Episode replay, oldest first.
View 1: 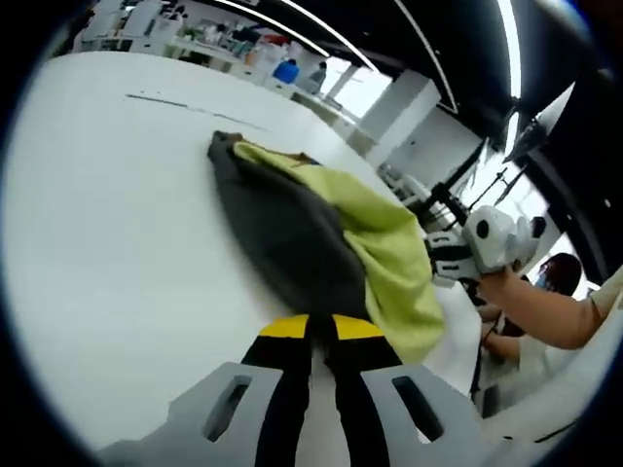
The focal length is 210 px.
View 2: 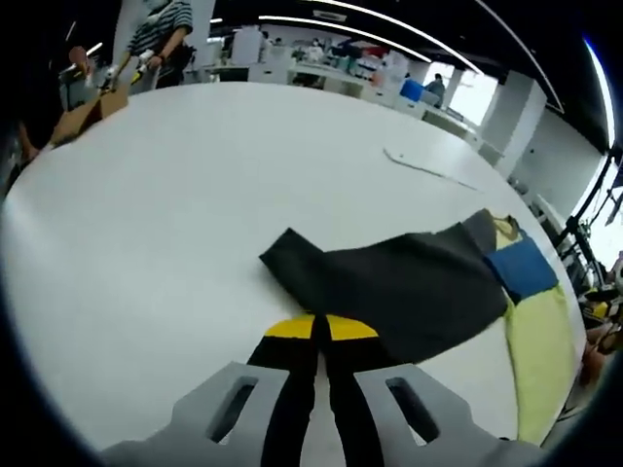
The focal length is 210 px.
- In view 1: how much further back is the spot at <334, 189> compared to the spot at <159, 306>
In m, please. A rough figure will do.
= 0.12
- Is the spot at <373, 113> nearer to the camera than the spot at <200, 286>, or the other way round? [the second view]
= spot at <200, 286>
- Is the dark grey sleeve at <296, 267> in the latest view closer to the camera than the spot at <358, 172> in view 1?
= Yes
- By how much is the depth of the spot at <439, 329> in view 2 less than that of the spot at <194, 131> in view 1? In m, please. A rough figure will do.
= 0.07
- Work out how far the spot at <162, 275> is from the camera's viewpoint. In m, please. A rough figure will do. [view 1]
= 0.09
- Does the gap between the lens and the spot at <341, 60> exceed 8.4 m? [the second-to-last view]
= No
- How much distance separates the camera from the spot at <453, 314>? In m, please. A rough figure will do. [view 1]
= 0.30
